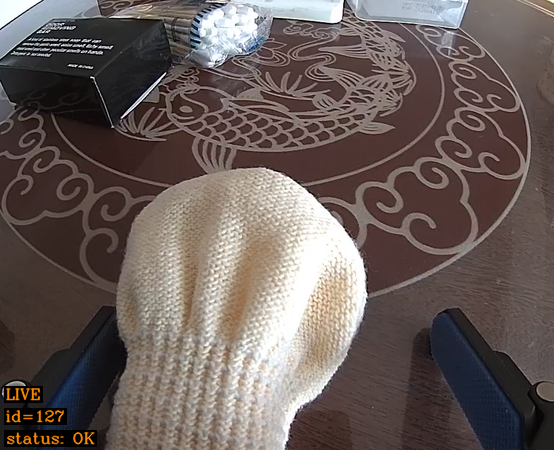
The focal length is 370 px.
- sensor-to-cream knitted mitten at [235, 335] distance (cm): 8
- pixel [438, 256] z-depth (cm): 14
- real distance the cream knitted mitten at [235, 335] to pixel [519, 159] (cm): 18
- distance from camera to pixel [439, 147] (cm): 18
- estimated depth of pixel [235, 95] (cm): 20
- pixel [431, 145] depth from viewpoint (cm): 18
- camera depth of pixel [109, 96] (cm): 17
